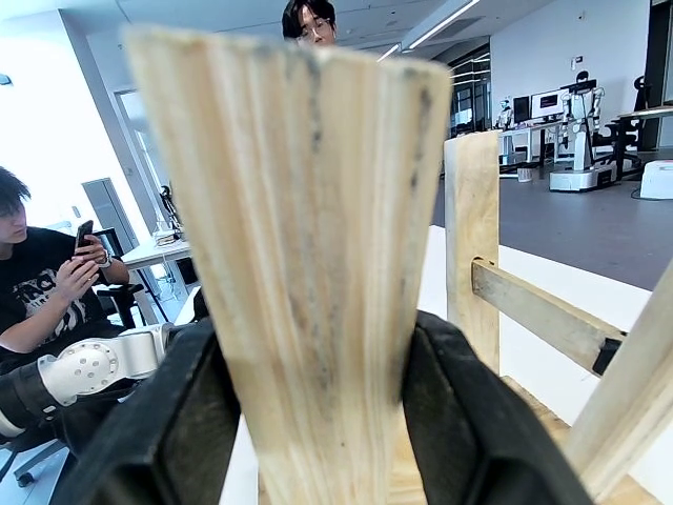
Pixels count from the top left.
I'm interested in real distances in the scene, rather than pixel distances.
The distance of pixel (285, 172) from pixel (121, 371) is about 0.365 m.
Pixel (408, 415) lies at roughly 0.078 m from the camera.
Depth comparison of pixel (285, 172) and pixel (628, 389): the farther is pixel (628, 389).
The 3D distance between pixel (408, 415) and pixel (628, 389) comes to 0.103 m.
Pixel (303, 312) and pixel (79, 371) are 0.355 m apart.
